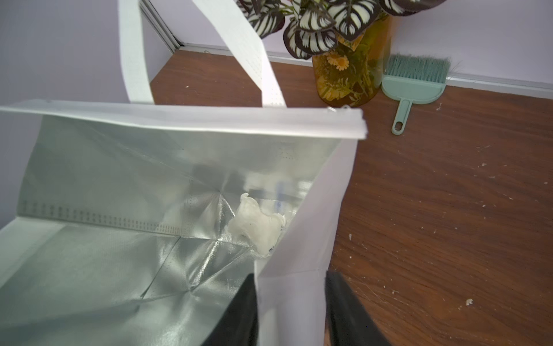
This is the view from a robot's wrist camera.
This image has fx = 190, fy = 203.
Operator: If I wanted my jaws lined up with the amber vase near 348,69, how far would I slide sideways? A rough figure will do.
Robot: right 4 inches
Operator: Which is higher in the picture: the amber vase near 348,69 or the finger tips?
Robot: the amber vase near 348,69
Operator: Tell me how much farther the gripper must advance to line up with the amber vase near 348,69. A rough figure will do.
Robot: 13 inches
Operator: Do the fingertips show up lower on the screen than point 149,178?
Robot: yes
